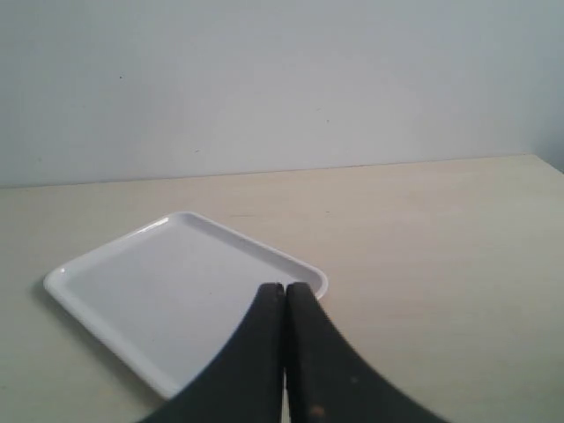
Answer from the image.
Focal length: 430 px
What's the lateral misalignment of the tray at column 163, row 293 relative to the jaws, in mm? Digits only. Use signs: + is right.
-120
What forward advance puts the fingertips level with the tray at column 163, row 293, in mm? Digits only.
287
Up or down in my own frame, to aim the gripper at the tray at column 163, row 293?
down
